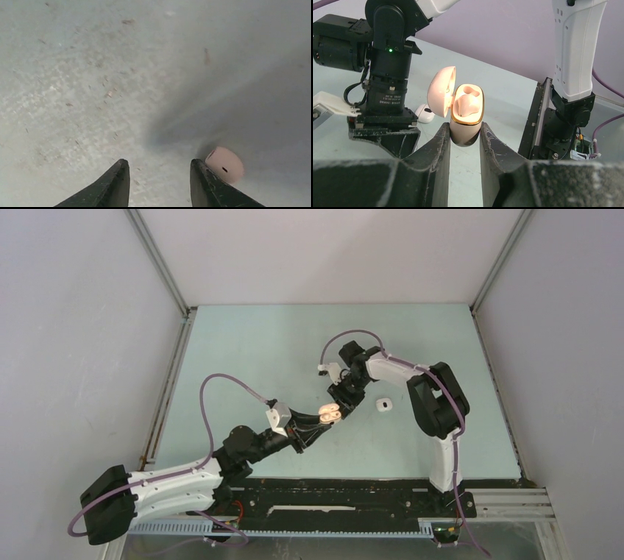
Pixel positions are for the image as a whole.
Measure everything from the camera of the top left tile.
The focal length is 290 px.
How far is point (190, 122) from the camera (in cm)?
13.9
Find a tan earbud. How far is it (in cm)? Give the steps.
Pixel: (225, 163)
Edges: (212, 151), (240, 179)
Size in pixels = sqrt((240 - 212)**2 + (179 - 151)**2) = 40 px
Physical size ~ 2.0 cm
Depth = focal length * physical size / size in pixels = 290 * 2.0 / 40 = 14.5 cm
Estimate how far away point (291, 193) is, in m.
0.138
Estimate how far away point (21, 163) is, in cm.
21.2
